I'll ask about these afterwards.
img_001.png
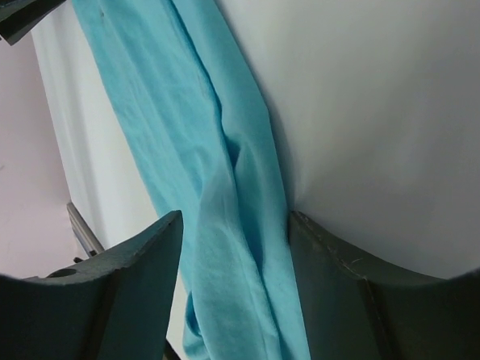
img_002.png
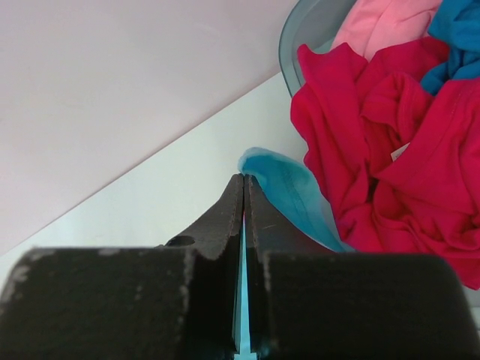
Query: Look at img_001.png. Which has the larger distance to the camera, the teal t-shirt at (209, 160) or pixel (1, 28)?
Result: pixel (1, 28)
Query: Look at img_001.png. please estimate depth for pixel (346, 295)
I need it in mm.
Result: 86 mm
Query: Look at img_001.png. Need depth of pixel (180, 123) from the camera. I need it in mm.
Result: 175 mm
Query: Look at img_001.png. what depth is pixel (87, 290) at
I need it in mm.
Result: 64 mm
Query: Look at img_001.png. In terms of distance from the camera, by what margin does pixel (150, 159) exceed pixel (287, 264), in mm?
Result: 75 mm
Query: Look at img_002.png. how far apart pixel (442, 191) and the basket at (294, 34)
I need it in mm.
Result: 219 mm
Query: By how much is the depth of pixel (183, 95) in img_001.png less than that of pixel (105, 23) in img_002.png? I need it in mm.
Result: 94 mm
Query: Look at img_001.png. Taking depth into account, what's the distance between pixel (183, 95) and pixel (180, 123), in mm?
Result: 16 mm
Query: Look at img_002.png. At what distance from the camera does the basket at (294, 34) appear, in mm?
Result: 321 mm
